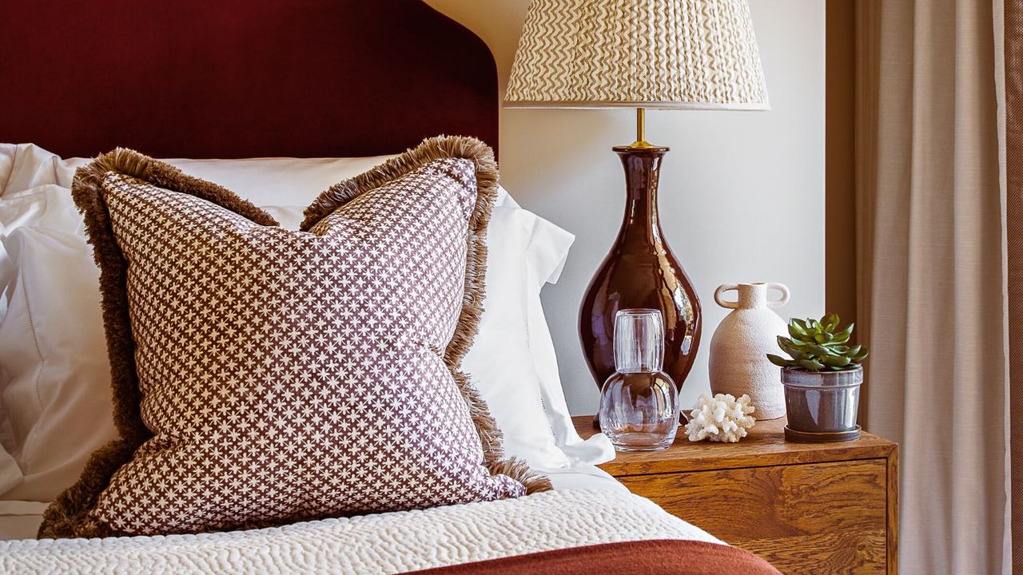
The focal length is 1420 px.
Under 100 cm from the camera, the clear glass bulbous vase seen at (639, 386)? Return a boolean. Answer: False
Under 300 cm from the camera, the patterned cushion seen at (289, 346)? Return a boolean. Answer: True
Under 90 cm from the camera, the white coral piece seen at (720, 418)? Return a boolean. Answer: False
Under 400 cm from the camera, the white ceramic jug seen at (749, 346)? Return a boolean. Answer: True
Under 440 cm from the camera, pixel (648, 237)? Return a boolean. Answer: True
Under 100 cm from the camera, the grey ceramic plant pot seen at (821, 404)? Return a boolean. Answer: False
